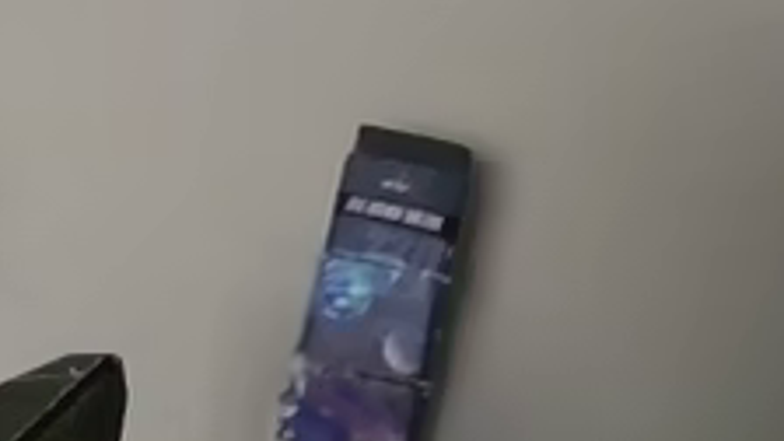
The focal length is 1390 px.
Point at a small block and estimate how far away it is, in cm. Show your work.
Pixel: (369, 295)
Edges: (312, 288), (454, 326)
Span in pixels = sqrt((454 - 312)**2 + (326 - 288)**2) = 147 px
Physical span ~ 1.8 cm
Depth = focal length * physical span / span in pixels = 1390 * 1.8 / 147 = 17.0 cm
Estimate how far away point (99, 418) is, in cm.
11.8
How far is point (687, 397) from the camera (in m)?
0.176
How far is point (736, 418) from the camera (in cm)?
17.5
